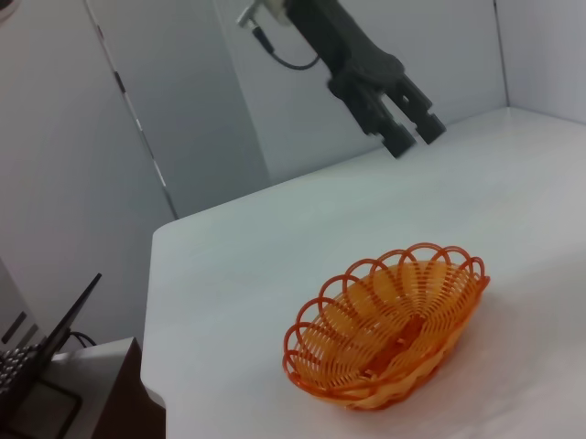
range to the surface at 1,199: 44.3 in.
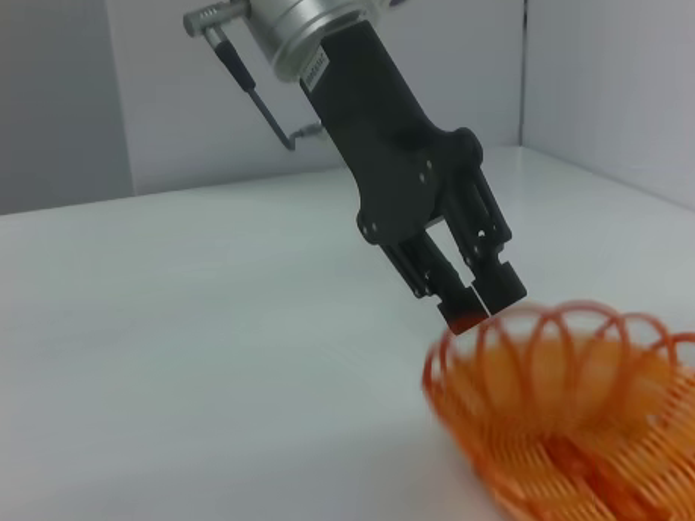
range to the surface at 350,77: 14.8 in.
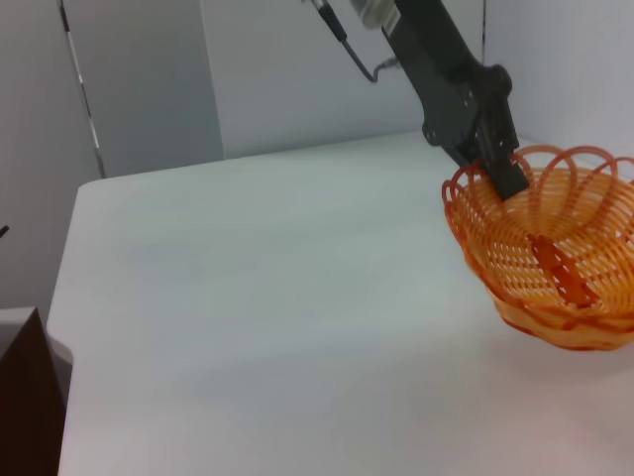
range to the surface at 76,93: 42.3 in.
